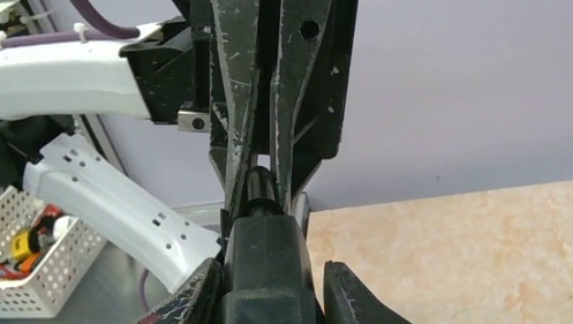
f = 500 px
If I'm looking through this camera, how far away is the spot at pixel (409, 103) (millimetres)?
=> 717 millimeters
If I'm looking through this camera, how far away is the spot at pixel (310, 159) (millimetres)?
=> 229 millimeters
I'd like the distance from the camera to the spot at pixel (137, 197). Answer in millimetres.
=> 487 millimeters
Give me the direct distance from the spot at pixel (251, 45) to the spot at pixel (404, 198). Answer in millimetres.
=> 655 millimeters
